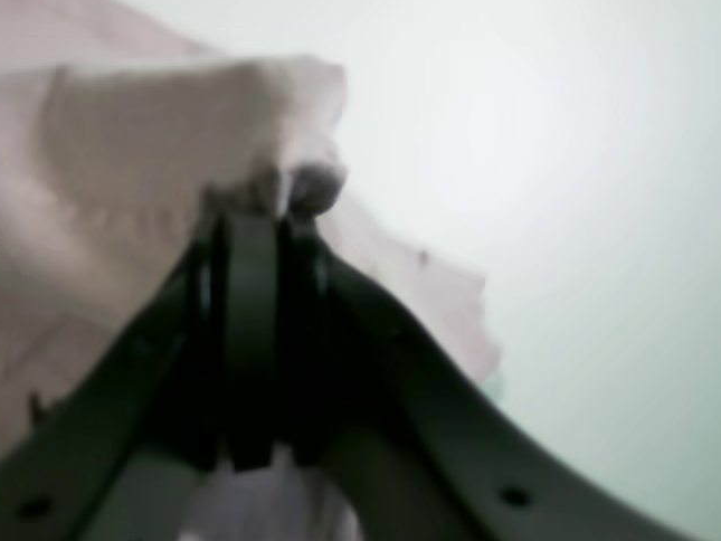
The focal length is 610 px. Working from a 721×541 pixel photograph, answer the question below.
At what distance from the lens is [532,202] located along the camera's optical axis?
28.7 centimetres

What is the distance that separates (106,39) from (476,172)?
0.161m

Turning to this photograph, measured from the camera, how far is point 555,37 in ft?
0.969

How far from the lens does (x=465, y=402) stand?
0.239 ft

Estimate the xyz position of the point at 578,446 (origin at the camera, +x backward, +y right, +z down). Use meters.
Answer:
(-0.291, 0.096, 0.080)

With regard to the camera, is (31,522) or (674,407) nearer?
(31,522)

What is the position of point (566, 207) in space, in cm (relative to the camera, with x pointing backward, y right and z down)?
(-29.4, 9.1, -2.8)

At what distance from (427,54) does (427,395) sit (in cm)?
22.6

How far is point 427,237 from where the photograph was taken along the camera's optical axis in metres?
0.267

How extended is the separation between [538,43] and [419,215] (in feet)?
0.326

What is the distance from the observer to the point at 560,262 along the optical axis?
0.292 m

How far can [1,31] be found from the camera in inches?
7.62

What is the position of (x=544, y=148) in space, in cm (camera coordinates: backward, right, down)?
(-29.1, 8.1, -5.5)

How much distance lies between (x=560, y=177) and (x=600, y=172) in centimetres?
2.2

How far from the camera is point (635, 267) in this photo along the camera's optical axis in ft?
1.009

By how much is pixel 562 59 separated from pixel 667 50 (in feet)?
0.200

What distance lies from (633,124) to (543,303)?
0.098 meters

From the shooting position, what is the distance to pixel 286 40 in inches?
9.68

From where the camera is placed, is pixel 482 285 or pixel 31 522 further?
pixel 482 285

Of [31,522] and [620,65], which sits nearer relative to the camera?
[31,522]

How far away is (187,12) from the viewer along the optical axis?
0.760 feet
